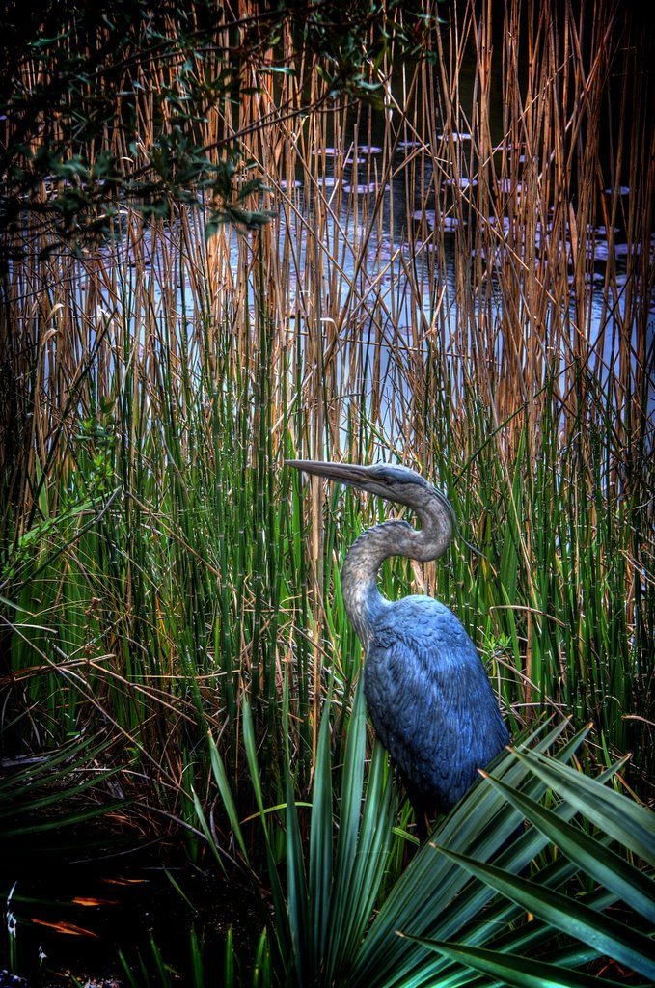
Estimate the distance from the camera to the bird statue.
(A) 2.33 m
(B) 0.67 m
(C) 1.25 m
(A)
